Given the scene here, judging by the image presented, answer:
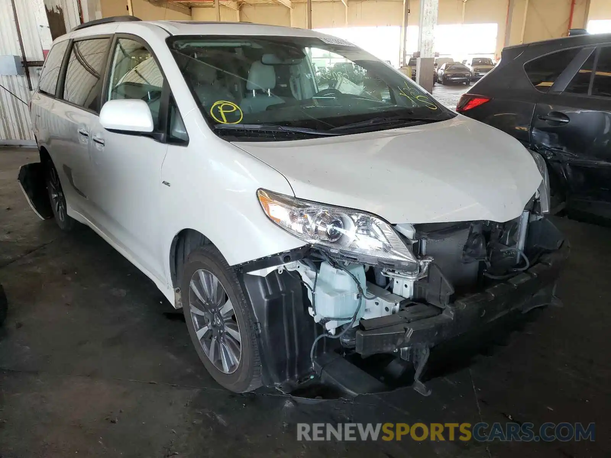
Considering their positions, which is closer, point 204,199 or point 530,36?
point 204,199

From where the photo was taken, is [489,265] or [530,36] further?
[530,36]

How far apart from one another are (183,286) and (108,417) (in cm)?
65

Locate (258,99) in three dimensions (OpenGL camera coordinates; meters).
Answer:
(-0.23, 0.63, -2.22)

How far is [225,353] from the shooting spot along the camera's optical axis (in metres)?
2.09

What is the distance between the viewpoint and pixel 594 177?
11.7ft

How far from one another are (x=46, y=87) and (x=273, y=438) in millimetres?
3403

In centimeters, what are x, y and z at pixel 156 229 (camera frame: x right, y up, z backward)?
(-75, 0, -232)

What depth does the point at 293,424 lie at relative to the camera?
1.97 m

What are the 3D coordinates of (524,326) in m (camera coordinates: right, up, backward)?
(1.10, -0.49, -2.32)

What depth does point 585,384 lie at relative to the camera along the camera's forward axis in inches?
86.4

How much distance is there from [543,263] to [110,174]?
2.35 metres

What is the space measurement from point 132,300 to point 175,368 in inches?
34.3

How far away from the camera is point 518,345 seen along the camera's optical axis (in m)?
2.49

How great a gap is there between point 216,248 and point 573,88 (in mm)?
3293

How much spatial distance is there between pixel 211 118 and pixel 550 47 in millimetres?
3279

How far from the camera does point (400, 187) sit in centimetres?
169

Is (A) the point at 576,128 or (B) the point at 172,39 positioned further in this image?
(A) the point at 576,128

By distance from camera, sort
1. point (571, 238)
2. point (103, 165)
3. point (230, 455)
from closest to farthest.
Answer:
point (230, 455) → point (103, 165) → point (571, 238)

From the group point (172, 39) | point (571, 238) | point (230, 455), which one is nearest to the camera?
point (230, 455)

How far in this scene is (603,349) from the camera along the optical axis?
8.03 ft

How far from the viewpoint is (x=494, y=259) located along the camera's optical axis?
2.03m

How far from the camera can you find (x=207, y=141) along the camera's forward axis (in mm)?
1897
